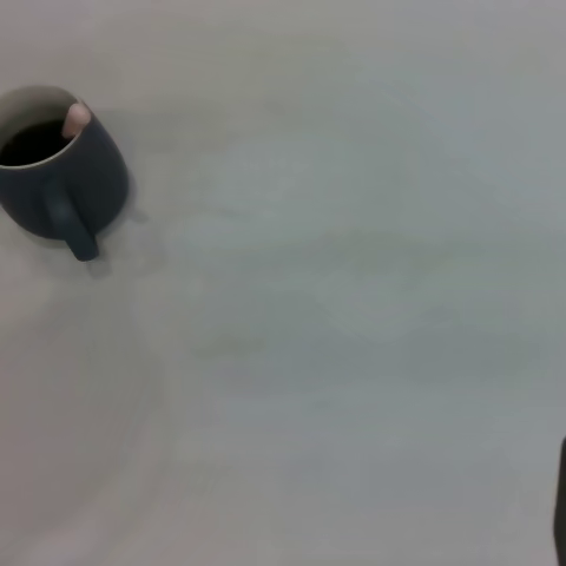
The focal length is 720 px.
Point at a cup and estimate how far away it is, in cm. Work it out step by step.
Location: (59, 176)
Endpoints: (64, 90), (64, 241)
Size in pixels = 241 - 90 = 151 px
Physical size: about 11.0 cm
Distance = focal length * physical size / size in pixels = 720 * 11.0 / 151 = 52.5 cm
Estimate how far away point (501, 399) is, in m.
0.49
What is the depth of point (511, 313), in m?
0.52
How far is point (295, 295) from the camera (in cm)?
52.7
